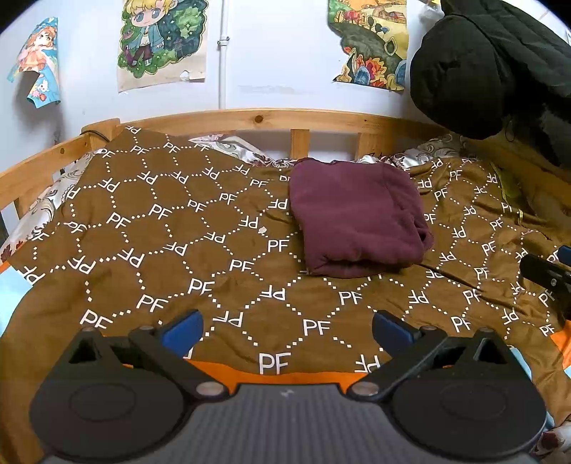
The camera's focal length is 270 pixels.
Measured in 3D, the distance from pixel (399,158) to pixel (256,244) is 45.3 centimeters.
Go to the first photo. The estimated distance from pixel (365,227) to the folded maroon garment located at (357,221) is 1.5 centimeters.
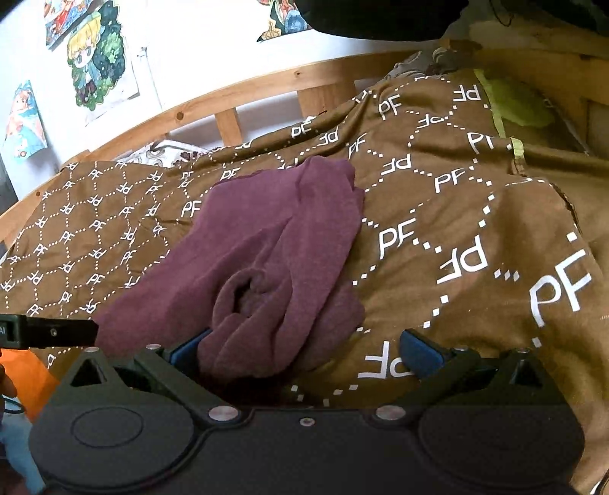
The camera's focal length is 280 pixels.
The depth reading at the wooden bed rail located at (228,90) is 50.8 centimeters.
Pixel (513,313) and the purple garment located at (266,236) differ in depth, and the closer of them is pixel (513,313).
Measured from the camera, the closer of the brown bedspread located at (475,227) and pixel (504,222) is pixel (504,222).
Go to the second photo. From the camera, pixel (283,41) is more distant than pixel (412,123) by 21.5 centimeters.
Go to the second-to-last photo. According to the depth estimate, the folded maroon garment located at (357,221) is 36.8 centimeters from the camera.
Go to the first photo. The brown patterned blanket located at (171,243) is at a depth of 36.1 centimeters.
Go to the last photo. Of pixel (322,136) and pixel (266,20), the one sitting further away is pixel (266,20).
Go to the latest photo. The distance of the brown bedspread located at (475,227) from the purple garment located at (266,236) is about 14.1 centimeters.
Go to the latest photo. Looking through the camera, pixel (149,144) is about 57.7 centimeters away.
